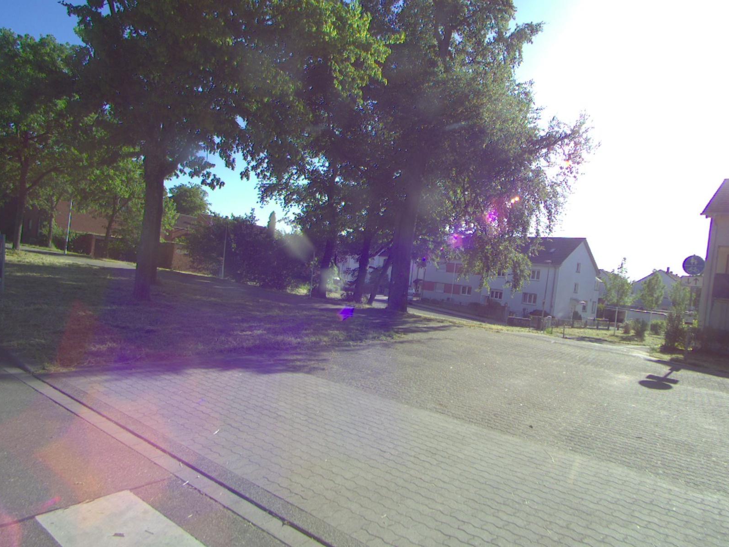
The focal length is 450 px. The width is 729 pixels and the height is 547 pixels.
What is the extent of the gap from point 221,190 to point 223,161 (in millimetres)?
4630

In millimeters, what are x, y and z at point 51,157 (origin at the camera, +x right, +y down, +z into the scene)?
(-14938, -5339, 22389)

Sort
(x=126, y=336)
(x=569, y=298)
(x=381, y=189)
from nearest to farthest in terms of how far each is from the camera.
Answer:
(x=126, y=336), (x=381, y=189), (x=569, y=298)

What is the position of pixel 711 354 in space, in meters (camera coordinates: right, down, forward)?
(16.31, 3.67, 20.27)

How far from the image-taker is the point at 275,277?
31.7 m

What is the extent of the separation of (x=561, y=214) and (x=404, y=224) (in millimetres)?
6666

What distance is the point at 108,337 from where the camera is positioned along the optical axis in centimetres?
681

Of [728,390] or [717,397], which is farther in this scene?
[728,390]

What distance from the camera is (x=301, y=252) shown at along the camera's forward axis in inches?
1105

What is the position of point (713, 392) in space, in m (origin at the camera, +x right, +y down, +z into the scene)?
(7.13, 2.33, 8.78)

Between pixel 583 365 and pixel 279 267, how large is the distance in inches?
909

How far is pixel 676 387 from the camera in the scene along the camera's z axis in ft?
29.0

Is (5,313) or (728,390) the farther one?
(728,390)

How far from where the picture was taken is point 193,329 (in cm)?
832

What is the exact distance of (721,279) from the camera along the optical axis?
22220mm

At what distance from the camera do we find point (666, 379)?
9.66 m

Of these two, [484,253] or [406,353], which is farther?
[484,253]

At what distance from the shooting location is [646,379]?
31.5 feet

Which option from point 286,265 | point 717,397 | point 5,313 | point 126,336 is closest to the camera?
point 126,336

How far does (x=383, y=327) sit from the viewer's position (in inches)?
488

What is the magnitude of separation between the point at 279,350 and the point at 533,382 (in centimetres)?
458

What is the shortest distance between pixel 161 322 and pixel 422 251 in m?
21.1

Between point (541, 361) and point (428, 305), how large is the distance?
141 feet
